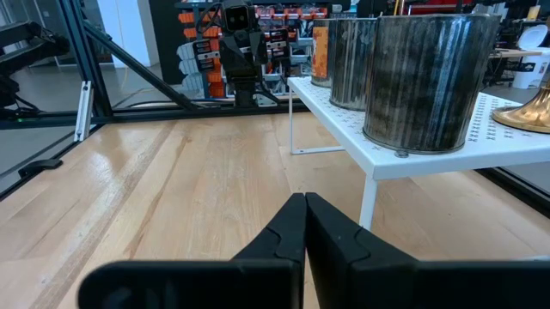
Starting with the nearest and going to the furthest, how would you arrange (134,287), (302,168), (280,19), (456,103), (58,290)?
(134,287) → (456,103) → (58,290) → (302,168) → (280,19)

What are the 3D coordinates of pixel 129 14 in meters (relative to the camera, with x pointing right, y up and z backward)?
(-2.212, 2.124, -4.123)

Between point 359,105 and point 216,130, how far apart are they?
0.41 meters

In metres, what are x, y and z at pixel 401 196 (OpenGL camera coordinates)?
(0.176, -0.058, -0.388)

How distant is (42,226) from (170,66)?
12.416 ft

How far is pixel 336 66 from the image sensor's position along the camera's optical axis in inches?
11.53

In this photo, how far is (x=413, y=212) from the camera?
0.35 m

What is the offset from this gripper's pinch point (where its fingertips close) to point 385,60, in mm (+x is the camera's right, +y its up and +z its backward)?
(64, 83, -78)

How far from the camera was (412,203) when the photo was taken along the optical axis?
0.37 metres

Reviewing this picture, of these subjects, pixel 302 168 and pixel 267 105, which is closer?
pixel 302 168

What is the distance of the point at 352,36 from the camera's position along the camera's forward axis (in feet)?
0.87

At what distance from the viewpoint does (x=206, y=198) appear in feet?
1.29

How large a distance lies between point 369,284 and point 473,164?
189mm

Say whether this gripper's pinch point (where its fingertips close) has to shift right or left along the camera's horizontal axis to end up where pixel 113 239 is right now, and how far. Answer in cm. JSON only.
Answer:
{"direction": "left", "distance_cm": 20.4}

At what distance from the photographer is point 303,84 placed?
413 millimetres

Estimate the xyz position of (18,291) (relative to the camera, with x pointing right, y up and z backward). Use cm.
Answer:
(-24.8, -13.1, -26.5)

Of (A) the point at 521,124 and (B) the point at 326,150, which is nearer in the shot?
(A) the point at 521,124

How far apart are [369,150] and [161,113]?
0.63 m

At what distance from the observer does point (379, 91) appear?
19.7 centimetres

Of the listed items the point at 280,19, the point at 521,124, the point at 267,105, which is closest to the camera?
the point at 521,124

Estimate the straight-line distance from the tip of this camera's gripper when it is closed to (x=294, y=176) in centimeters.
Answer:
33.5

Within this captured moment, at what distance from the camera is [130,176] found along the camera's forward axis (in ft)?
1.50

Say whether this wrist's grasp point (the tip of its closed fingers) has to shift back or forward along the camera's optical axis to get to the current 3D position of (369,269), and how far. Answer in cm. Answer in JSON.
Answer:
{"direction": "back", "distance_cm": 5.9}

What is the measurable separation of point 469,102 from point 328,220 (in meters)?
0.16

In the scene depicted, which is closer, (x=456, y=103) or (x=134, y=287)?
(x=134, y=287)

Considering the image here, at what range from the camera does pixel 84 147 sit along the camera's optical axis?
0.58 metres

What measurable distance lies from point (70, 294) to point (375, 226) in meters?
0.33
